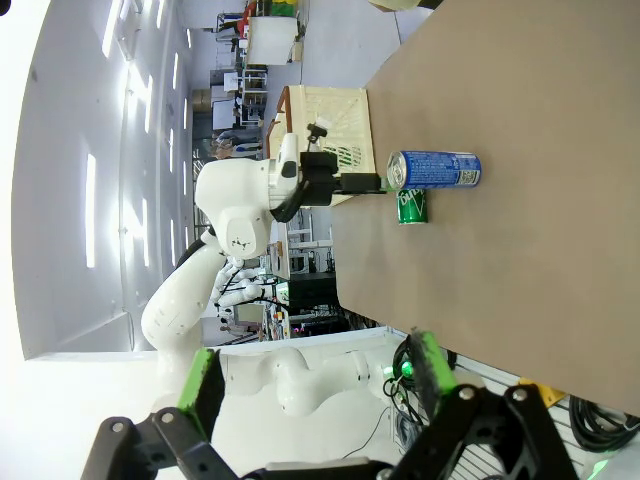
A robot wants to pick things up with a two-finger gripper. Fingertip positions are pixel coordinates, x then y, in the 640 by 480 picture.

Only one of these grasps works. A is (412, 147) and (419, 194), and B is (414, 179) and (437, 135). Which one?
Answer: A

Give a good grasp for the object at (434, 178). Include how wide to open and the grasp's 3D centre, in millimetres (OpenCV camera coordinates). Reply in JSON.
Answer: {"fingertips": [[416, 143], [416, 196]], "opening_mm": 73, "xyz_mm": [133, -105, 475]}

